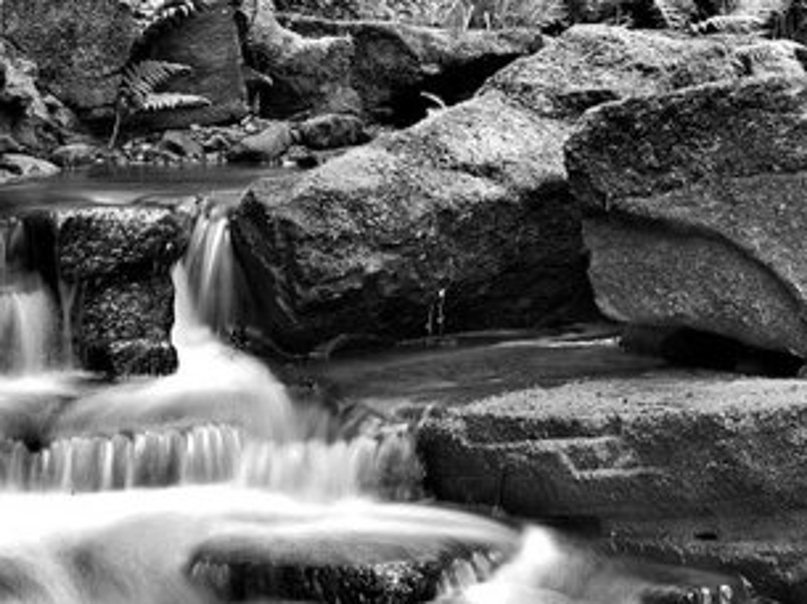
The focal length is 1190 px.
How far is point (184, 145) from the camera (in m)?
10.680
